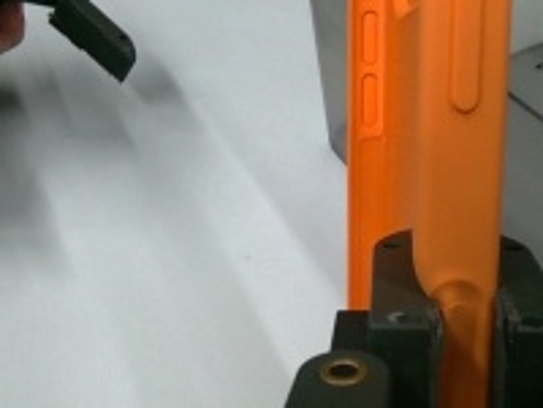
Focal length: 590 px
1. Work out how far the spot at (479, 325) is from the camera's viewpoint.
about 7.4cm
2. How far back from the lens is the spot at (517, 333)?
about 6.6cm
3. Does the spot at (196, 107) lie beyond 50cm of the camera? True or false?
false
